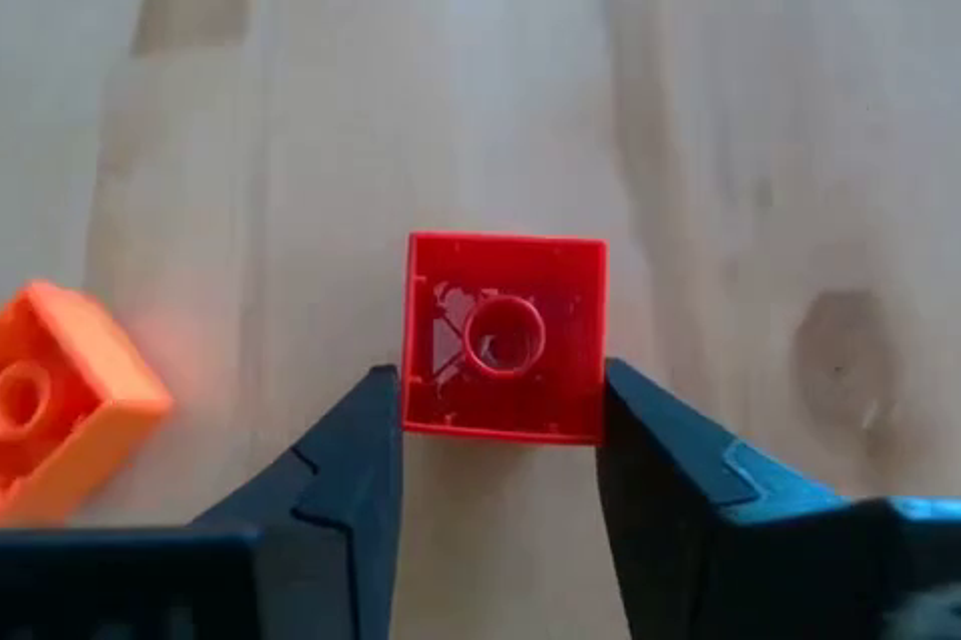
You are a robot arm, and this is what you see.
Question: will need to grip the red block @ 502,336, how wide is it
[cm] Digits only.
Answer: 2.9

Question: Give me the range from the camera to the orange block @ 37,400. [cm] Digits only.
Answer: 12.2

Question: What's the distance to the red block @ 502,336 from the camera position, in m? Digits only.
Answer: 0.098

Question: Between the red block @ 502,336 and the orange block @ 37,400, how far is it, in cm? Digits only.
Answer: 8.9

